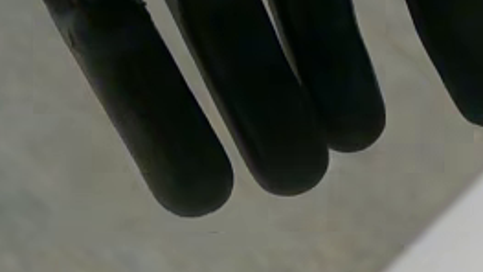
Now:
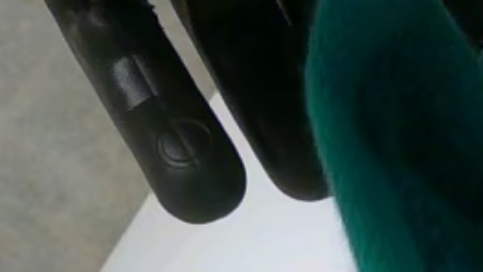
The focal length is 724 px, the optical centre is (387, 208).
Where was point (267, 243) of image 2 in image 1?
out of view
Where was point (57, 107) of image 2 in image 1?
out of view
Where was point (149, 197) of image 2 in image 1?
out of view
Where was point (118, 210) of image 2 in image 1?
out of view
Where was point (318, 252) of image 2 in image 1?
out of view
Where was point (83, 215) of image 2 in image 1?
out of view
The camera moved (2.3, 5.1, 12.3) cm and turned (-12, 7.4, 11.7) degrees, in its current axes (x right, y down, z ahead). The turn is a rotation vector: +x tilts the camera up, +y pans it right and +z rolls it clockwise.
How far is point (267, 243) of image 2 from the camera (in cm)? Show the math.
In image 1: out of view, so can't triangulate
Depth by eye ≈ 35.0 cm
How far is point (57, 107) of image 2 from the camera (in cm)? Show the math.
In image 1: out of view, so can't triangulate
Depth by eye ≈ 55.5 cm
